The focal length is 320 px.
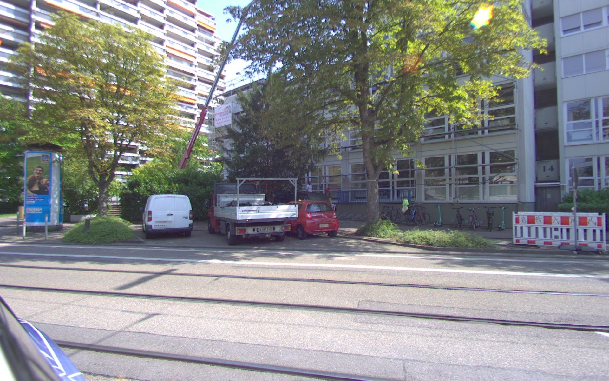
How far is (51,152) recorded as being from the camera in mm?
15589

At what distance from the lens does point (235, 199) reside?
37.3 ft

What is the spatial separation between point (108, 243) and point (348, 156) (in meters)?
17.0

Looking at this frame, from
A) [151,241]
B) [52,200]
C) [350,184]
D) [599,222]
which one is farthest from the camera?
[350,184]

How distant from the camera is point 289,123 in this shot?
1217 centimetres

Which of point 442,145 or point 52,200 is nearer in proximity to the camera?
point 52,200

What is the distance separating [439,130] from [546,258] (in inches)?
548

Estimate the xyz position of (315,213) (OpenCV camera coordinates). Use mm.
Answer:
(568, 888, 11826)

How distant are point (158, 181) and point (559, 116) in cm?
2739

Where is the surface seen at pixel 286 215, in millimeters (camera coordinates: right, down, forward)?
(-420, 845, 10415)

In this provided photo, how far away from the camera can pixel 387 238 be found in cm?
1061

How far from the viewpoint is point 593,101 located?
67.2 ft

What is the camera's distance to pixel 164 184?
19.7 m

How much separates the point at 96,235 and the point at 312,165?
1070 centimetres

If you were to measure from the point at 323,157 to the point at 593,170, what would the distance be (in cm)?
1807

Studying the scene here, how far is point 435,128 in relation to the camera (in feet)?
66.5

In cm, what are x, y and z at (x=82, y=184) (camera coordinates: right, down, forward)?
(-1393, -27, 2028)

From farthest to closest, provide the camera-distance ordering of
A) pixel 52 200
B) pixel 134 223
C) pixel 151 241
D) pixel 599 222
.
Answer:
1. pixel 134 223
2. pixel 52 200
3. pixel 151 241
4. pixel 599 222

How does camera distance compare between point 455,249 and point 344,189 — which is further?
point 344,189

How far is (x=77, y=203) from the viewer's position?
21.3m

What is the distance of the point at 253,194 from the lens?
43.1 feet

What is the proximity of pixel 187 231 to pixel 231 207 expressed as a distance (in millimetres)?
4106
